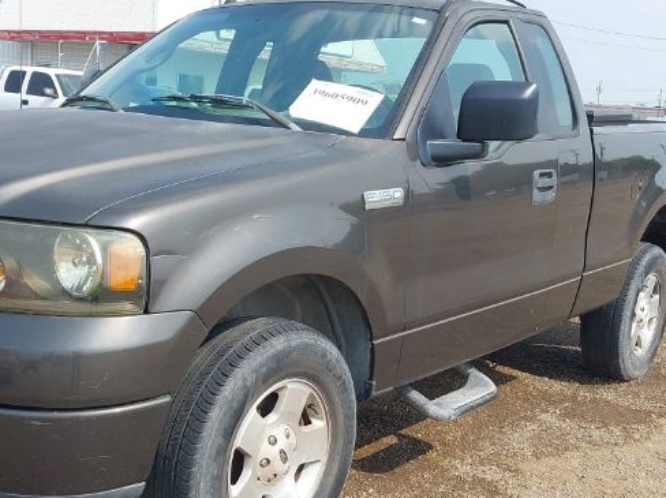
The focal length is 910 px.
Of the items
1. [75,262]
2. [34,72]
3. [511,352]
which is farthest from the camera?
[34,72]

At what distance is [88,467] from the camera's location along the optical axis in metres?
2.39

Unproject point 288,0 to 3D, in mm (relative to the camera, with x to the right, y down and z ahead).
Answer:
(-207, -1137, 4243)

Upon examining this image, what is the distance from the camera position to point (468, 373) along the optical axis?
4.10 meters

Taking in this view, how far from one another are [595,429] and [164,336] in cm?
298

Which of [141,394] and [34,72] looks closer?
[141,394]

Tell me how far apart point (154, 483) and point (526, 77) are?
108 inches

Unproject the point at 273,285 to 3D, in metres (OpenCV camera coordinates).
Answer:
(-0.20, 0.12, 3.08)

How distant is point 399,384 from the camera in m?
3.53

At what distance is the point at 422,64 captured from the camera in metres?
3.64

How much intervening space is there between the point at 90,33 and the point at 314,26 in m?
37.2

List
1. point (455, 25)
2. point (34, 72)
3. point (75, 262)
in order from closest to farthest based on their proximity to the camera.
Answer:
point (75, 262), point (455, 25), point (34, 72)

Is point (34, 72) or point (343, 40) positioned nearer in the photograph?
point (343, 40)

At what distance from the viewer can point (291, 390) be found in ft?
9.55

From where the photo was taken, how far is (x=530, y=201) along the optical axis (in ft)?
13.3

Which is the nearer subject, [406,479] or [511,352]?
[406,479]

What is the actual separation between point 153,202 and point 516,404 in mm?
3093

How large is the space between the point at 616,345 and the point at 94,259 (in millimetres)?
3710

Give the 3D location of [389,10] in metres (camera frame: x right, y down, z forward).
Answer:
(0.23, -1.00, 3.92)

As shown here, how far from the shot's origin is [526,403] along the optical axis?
16.6 feet

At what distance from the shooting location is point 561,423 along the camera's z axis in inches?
188

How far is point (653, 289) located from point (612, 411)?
0.93 m

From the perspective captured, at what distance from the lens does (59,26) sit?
40140 millimetres
